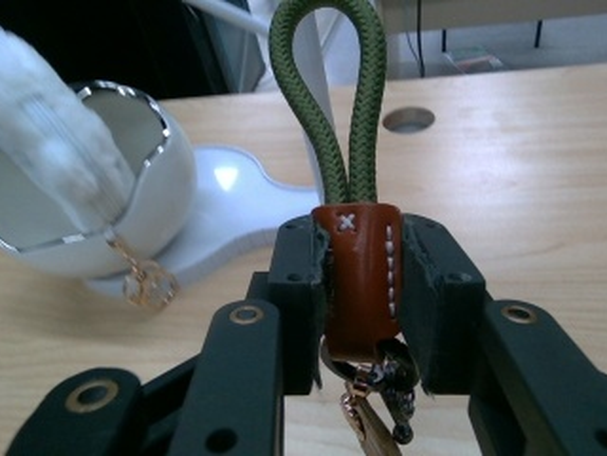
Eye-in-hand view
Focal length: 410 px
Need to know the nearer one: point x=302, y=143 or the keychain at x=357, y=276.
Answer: The keychain at x=357, y=276.
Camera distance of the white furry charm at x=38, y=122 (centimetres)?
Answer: Around 20.0 cm.
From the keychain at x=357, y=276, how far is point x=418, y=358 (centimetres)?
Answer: Around 2.1 cm.
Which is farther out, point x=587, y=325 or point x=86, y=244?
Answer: Point x=86, y=244.
